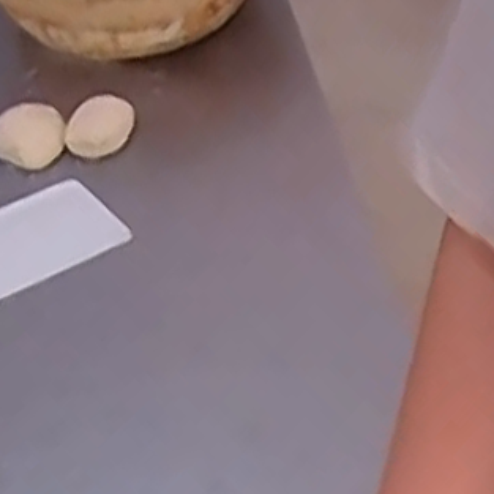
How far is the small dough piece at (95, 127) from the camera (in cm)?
89.4
